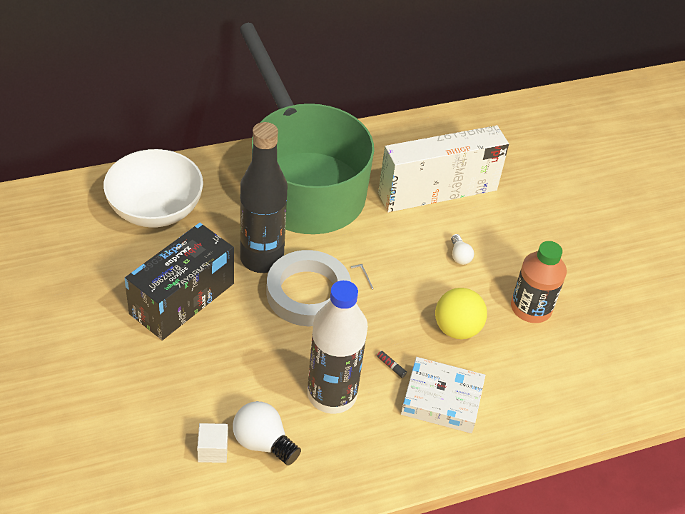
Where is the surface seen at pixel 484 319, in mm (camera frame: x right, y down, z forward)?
(181, 80, 1347)

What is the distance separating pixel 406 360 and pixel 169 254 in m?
0.330

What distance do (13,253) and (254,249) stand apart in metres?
0.326

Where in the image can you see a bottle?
(262, 203)

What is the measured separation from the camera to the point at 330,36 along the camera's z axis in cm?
175.4

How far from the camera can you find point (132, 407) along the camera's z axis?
1.273m

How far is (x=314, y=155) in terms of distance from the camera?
1.580 metres

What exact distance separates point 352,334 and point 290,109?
17.72 inches

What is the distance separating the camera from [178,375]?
130.9 cm

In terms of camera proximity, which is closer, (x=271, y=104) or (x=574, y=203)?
(x=574, y=203)

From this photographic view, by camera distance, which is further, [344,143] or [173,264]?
[344,143]

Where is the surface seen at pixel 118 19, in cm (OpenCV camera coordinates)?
(-33.8, -35.7, 159.0)

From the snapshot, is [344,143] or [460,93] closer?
[344,143]

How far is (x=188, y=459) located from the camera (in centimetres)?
123.3

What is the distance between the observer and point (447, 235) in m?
1.498

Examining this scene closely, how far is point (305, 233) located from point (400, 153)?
17.4 centimetres

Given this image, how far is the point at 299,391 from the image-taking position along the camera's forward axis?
51.45 inches

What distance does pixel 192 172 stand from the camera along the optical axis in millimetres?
1494
